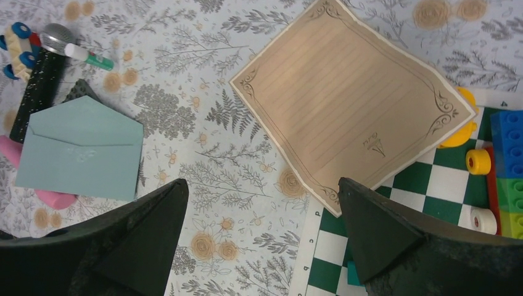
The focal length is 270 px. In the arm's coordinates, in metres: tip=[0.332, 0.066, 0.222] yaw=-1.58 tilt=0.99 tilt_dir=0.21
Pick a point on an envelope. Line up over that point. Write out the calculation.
Envelope: at (84, 140)
Going straight down, the gripper lands at: (311, 177)
Offset right in the image ≈ -0.388 m
Offset up in the image ≈ 0.061 m
Image right, in the arm's axes = (cos(yaw), sin(yaw)) = (cos(-1.58), sin(-1.58)) = (-0.009, -1.000)
Image up, in the arm's axes = (-sin(yaw), cos(yaw)) = (1.000, -0.009)
Move = offset right · image right + offset up · image up = -0.388 · (-0.009, -1.000) + 0.061 · (1.000, -0.009) = (0.064, 0.387) m
Target = tip + move = (0.332, 0.066) + (0.064, 0.387) = (0.396, 0.453) m
Length of the move = √(0.064² + 0.387²) = 0.392 m
Lined up to begin with (within 0.02 m)? 0.392 ≥ 0.02, so no
